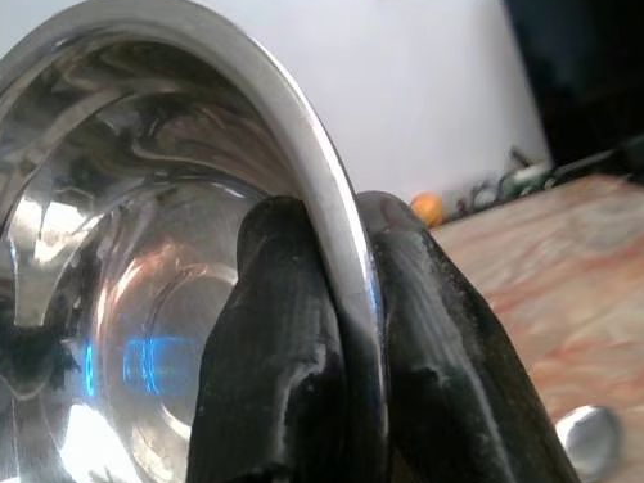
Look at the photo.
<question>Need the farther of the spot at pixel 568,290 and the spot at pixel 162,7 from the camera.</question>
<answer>The spot at pixel 568,290.</answer>
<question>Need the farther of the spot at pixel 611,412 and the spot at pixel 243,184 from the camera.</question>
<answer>The spot at pixel 611,412.</answer>
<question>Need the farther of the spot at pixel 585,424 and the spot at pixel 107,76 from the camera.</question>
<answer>The spot at pixel 585,424.</answer>
